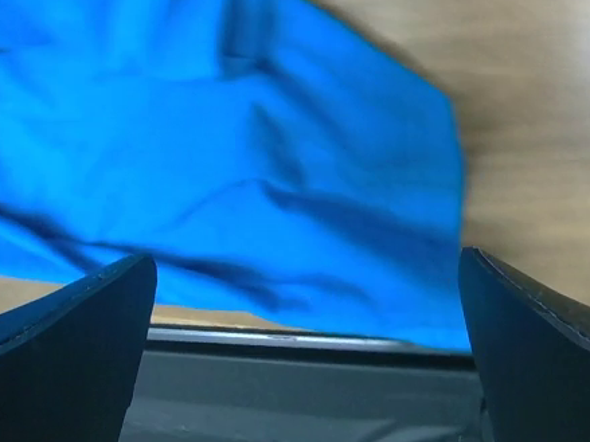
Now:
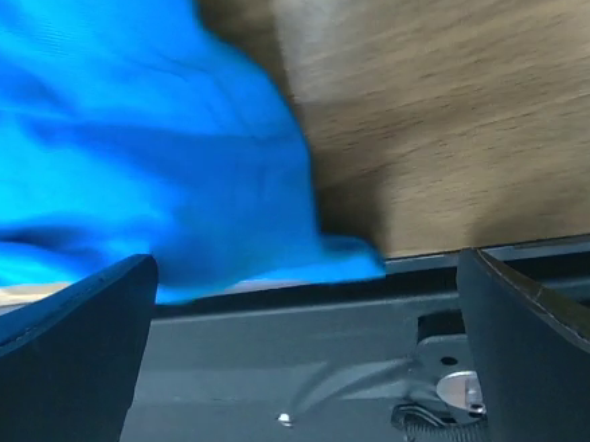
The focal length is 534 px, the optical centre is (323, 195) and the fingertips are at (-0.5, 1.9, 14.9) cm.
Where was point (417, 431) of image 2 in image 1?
out of view
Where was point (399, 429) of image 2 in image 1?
out of view
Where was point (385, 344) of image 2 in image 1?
[449, 411]
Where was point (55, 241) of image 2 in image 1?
[239, 278]
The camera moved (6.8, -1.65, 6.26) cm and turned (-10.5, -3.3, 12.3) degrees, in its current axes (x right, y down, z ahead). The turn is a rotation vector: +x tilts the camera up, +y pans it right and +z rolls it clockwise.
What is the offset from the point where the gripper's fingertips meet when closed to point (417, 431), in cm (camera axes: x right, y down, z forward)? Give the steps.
In image 1: out of view, so can't triangulate
Depth ≈ 22.6 cm
Right of the camera = (x − centre x) × depth / focal length = (417 − 323) × 22.6 / 534 = 4.0 cm
Down from the camera = (y − centre y) × depth / focal length = (431 − 195) × 22.6 / 534 = 10.0 cm
Offset = (right, down, depth) − fingertips = (4.0, 10.0, 22.6) − (-0.5, 1.9, 14.9) = (4.5, 8.1, 7.7) cm
Would the fingertips close on that exact spot? no
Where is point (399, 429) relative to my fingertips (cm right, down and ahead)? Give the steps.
In image 1: out of view, so can't triangulate
Depth ≈ 23.8 cm
Right of the camera = (x − centre x) × depth / focal length = (399 − 323) × 23.8 / 534 = 3.4 cm
Down from the camera = (y − centre y) × depth / focal length = (429 − 195) × 23.8 / 534 = 10.4 cm
Offset = (right, down, depth) − fingertips = (3.4, 10.4, 23.8) − (-0.5, 1.9, 14.9) = (3.9, 8.5, 8.9) cm
Would the fingertips close on that exact spot? no
